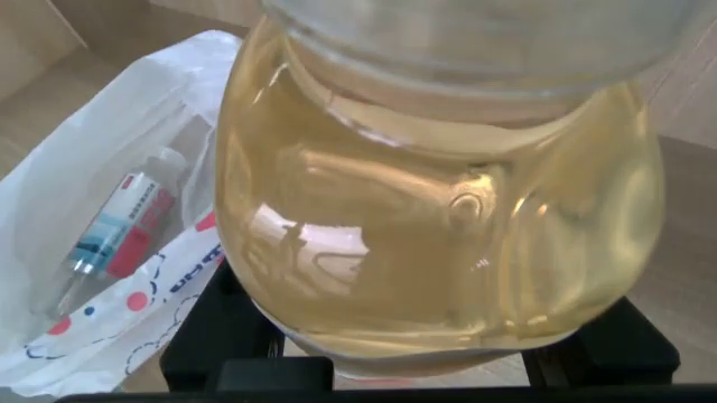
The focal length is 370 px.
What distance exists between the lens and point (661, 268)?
34.1 cm

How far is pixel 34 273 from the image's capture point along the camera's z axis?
31.5cm

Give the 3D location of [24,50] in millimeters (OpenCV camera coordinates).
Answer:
(-516, -225, 568)

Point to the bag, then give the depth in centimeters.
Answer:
(101,234), 34.8 centimeters

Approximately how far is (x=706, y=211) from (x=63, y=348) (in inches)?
23.06

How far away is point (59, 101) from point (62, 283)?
0.401m

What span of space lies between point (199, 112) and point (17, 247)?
22.1 cm

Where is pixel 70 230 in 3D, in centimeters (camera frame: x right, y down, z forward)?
(-27.1, 3.2, 34.3)

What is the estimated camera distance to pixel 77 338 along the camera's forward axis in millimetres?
259

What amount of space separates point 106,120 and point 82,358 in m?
0.226

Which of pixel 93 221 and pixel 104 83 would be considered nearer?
pixel 93 221

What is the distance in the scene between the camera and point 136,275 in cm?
27.5

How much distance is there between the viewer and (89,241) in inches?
13.48

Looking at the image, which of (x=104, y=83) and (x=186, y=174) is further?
(x=104, y=83)

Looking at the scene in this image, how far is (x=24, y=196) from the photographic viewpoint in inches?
12.19

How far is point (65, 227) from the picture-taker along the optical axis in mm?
340

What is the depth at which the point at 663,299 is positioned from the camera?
324mm

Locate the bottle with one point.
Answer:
[438, 191]

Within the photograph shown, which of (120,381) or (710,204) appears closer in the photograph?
(120,381)
